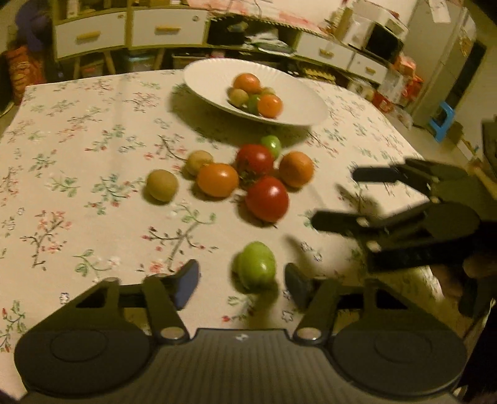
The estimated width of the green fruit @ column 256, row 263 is 2.8 cm.
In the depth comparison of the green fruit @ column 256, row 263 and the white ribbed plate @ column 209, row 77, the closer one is the green fruit.
